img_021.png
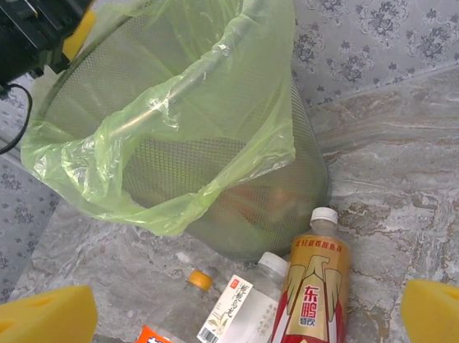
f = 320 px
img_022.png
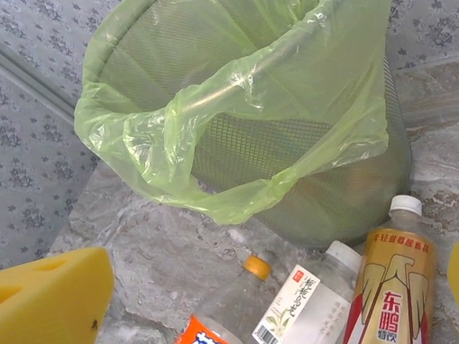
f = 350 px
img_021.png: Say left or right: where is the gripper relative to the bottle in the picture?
Left.
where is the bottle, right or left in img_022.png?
Right.
